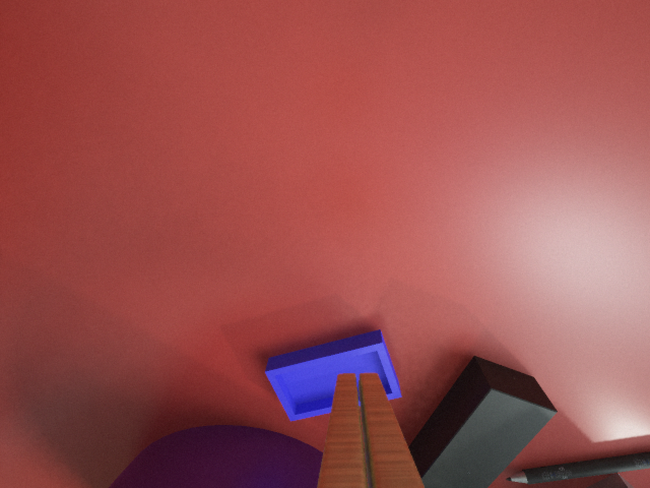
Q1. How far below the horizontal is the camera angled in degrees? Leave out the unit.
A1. 67

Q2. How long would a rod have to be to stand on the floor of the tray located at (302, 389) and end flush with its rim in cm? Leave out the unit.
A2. 0.8

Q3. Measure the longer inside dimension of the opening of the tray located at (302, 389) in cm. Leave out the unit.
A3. 6.5

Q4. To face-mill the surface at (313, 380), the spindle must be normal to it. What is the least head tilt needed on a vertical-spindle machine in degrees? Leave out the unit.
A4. 0

